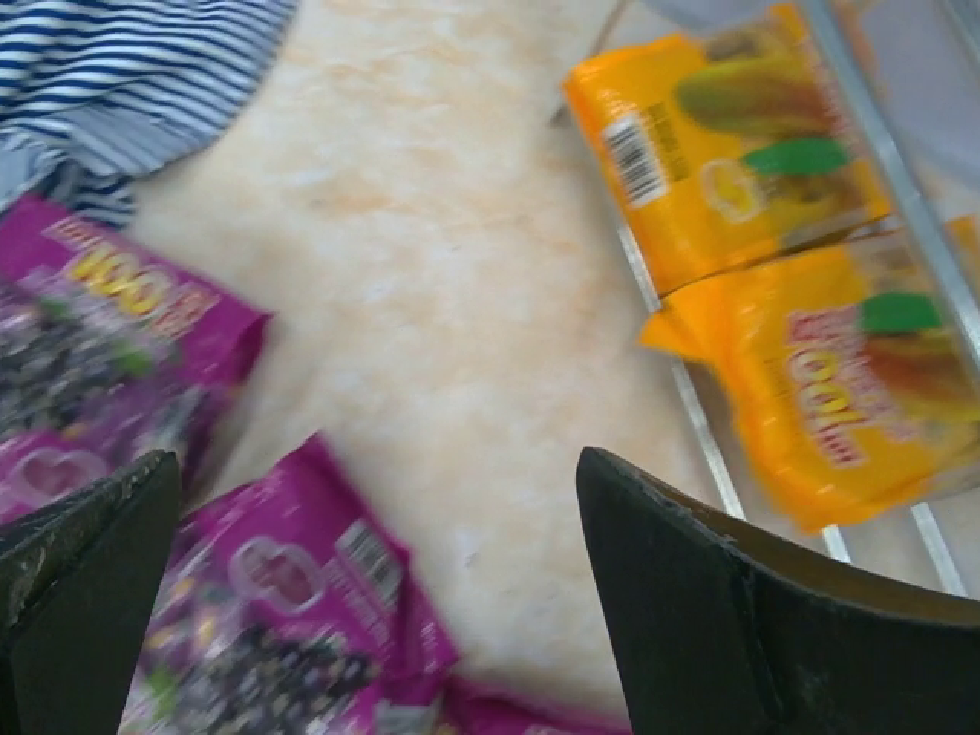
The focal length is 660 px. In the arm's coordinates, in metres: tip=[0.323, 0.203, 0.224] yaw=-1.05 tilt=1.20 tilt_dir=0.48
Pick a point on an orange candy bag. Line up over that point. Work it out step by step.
Orange candy bag: pixel (818, 336)
Going straight down, the gripper lands at: (345, 531)
Error right in the picture ~ 0.218 m
Error up in the picture ~ 0.089 m
Picture right, in the arm's axes = (cos(yaw), sin(yaw)) = (cos(-1.05), sin(-1.05)) = (0.498, -0.867)
Picture up, in the arm's axes = (-sin(yaw), cos(yaw)) = (0.867, 0.498)
Move = error right * picture right + error up * picture up = 0.218 * (0.498, -0.867) + 0.089 * (0.867, 0.498) = (0.186, -0.145) m
Target = tip + move = (0.323, 0.203) + (0.186, -0.145) = (0.509, 0.058) m
Length of the move = sqrt(0.186**2 + (-0.145)**2) = 0.236 m
Lined up to begin with (within 0.02 m)? 0.236 >= 0.02, so no
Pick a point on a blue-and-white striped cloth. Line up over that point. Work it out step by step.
Blue-and-white striped cloth: pixel (60, 92)
Going straight down, the gripper lands at: (345, 531)
Error right in the picture ~ -0.166 m
Error up in the picture ~ 0.238 m
Picture right, in the arm's axes = (cos(yaw), sin(yaw)) = (cos(-1.05), sin(-1.05)) = (0.498, -0.867)
Picture up, in the arm's axes = (-sin(yaw), cos(yaw)) = (0.867, 0.498)
Move = error right * picture right + error up * picture up = -0.166 * (0.498, -0.867) + 0.238 * (0.867, 0.498) = (0.124, 0.262) m
Target = tip + move = (0.323, 0.203) + (0.124, 0.262) = (0.447, 0.465) m
Length of the move = sqrt(0.124**2 + 0.262**2) = 0.290 m
Lined up to begin with (within 0.02 m)? 0.290 >= 0.02, so no
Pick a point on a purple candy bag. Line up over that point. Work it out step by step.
Purple candy bag: pixel (74, 366)
Going straight down, the gripper lands at: (345, 531)
Error right in the picture ~ -0.126 m
Error up in the picture ~ 0.071 m
Picture right, in the arm's axes = (cos(yaw), sin(yaw)) = (cos(-1.05), sin(-1.05)) = (0.498, -0.867)
Picture up, in the arm's axes = (-sin(yaw), cos(yaw)) = (0.867, 0.498)
Move = error right * picture right + error up * picture up = -0.126 * (0.498, -0.867) + 0.071 * (0.867, 0.498) = (-0.001, 0.145) m
Target = tip + move = (0.323, 0.203) + (-0.001, 0.145) = (0.322, 0.348) m
Length of the move = sqrt((-0.001)**2 + 0.145**2) = 0.145 m
Lined up to begin with (within 0.02 m)? 0.145 >= 0.02, so no
